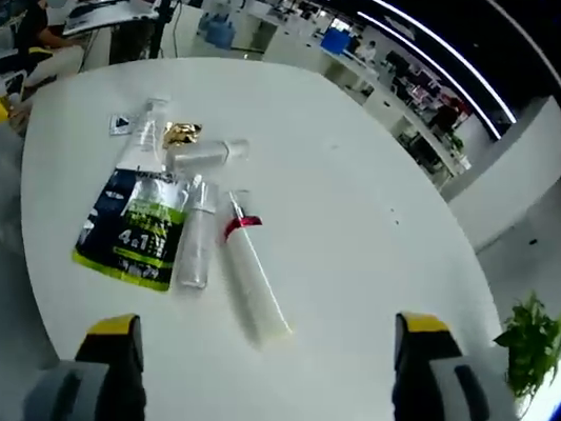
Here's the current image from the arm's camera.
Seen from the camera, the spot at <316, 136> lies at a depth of 0.49 meters.
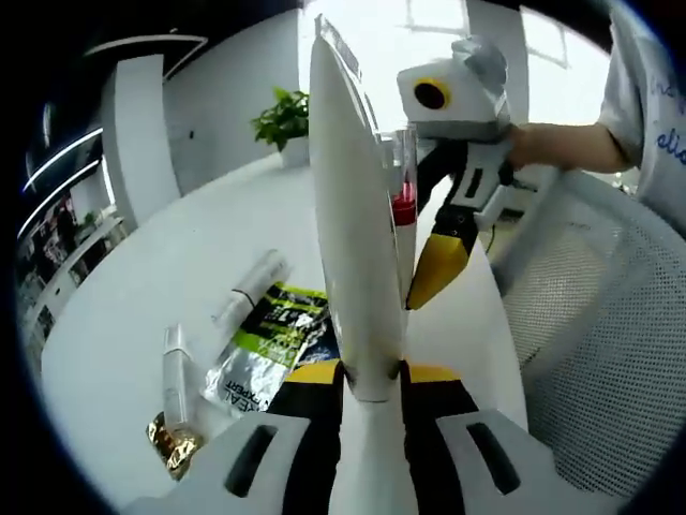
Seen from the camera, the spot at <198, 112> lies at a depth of 1.76 meters.
